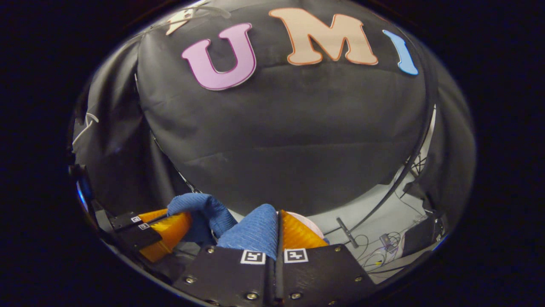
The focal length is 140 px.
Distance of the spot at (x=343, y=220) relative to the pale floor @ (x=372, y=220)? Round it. 25 centimeters
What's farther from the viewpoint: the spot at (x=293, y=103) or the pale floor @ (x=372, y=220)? The pale floor @ (x=372, y=220)
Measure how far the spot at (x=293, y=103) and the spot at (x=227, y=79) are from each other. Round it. 25 centimeters
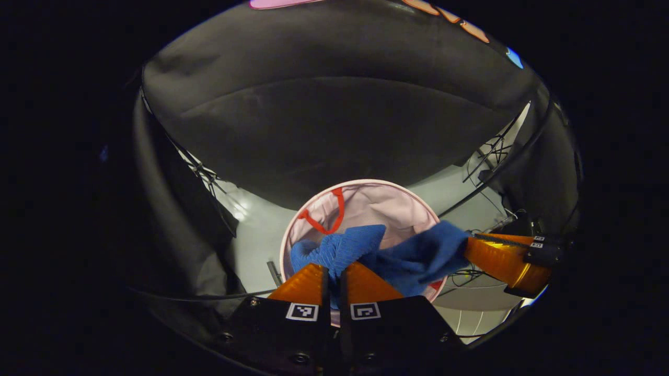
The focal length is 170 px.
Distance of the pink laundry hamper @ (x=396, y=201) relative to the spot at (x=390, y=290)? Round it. 35 centimeters
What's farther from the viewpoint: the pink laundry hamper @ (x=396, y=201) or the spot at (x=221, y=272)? The spot at (x=221, y=272)
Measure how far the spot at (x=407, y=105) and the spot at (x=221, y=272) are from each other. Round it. 97 centimeters
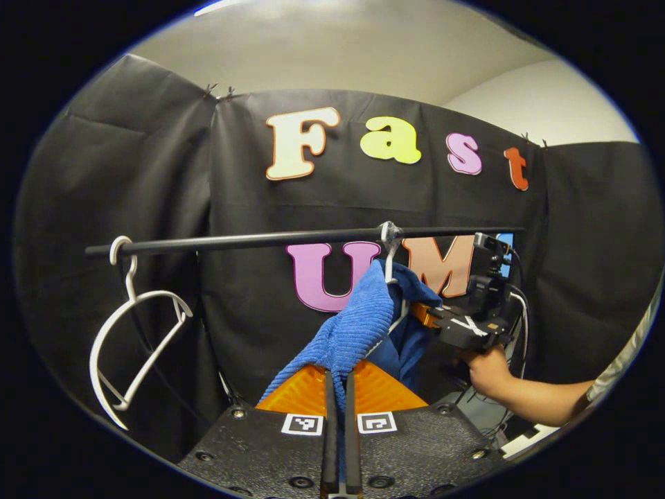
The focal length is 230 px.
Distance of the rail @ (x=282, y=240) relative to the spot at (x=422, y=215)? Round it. 63 centimeters
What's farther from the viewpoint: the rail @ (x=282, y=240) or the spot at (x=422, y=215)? The spot at (x=422, y=215)
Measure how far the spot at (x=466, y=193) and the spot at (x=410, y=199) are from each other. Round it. 27 centimeters
